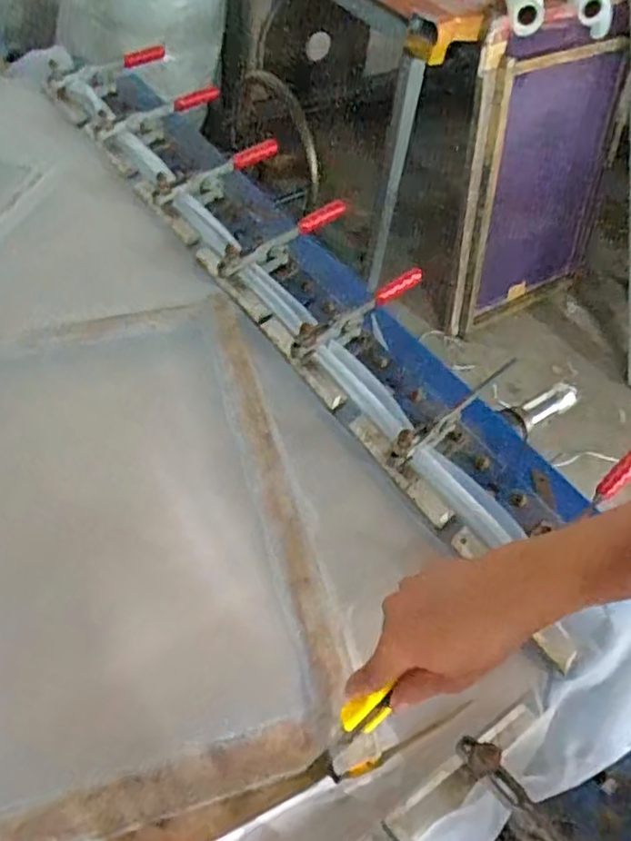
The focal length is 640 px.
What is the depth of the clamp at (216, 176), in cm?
91.1
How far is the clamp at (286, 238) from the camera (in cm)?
83.9
